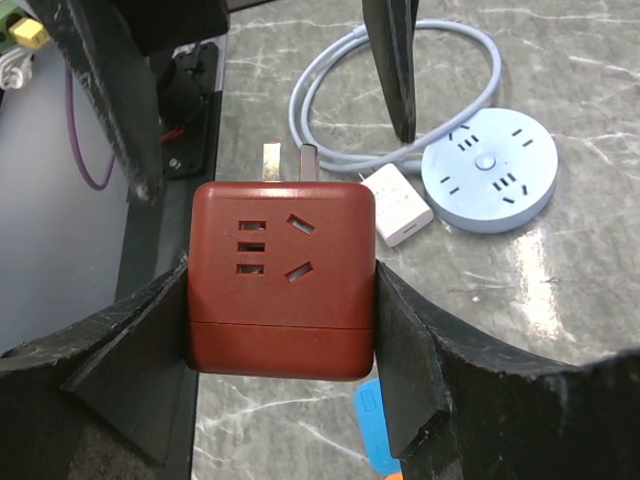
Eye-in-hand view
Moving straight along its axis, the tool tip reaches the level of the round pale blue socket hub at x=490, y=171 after 16.4 cm.
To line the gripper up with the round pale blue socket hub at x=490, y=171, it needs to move 15.5 cm right.
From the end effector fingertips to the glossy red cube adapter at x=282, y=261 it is 2.6 cm.
